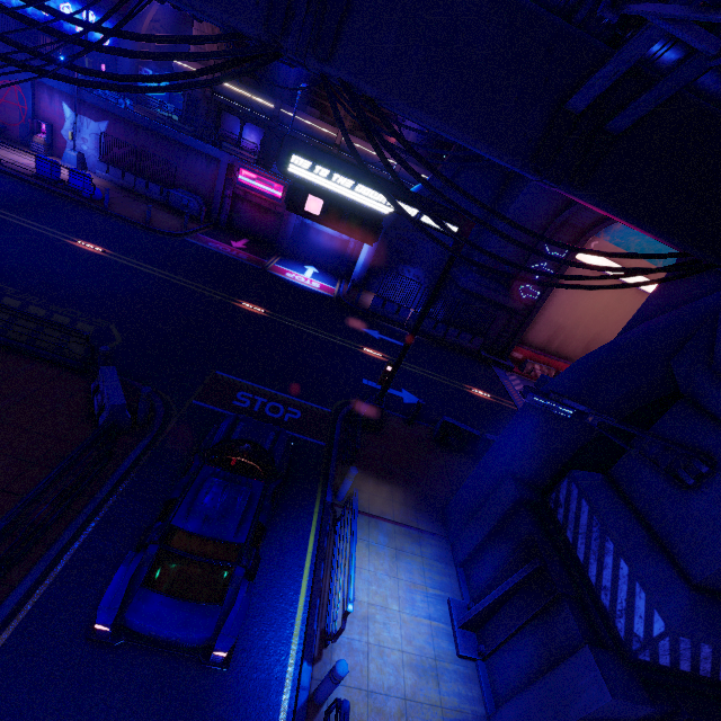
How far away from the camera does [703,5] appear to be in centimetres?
538

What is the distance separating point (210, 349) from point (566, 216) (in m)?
20.1

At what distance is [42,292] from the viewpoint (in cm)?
1215

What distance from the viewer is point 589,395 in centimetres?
736

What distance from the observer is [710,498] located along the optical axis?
5.25 meters

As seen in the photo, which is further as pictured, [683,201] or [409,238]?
[409,238]

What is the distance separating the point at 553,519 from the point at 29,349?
1346 centimetres

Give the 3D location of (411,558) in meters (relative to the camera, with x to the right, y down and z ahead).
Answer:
(1.24, 4.78, 8.72)

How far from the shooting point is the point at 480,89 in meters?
6.11

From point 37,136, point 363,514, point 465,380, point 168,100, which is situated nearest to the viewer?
point 363,514

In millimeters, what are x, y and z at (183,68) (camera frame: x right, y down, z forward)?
(-13135, -21642, 26688)

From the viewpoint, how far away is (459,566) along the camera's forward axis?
29.2 ft

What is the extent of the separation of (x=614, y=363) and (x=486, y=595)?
5573mm

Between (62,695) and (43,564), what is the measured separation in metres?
1.92

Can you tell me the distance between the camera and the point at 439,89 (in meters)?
6.12

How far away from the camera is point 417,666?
6777 mm

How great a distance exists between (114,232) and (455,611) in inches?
855

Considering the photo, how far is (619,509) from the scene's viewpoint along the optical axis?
637cm

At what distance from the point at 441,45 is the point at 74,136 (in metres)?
28.3

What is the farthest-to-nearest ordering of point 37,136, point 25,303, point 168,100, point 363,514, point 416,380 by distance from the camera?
point 168,100
point 37,136
point 416,380
point 25,303
point 363,514

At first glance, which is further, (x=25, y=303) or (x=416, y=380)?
(x=416, y=380)

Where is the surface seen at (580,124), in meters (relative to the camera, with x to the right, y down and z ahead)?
(3.83, -4.11, 6.27)

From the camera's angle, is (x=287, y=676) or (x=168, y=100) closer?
(x=287, y=676)
